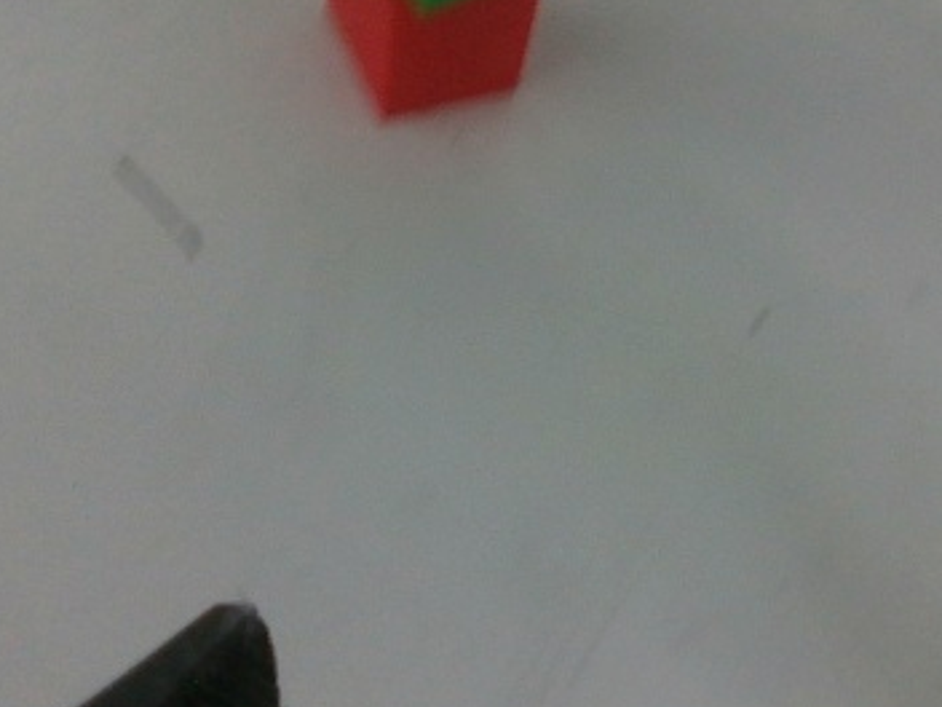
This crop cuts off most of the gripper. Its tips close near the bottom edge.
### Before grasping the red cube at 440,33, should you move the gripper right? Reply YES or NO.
NO

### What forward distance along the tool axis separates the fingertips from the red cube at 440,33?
Around 0.285 m to go.

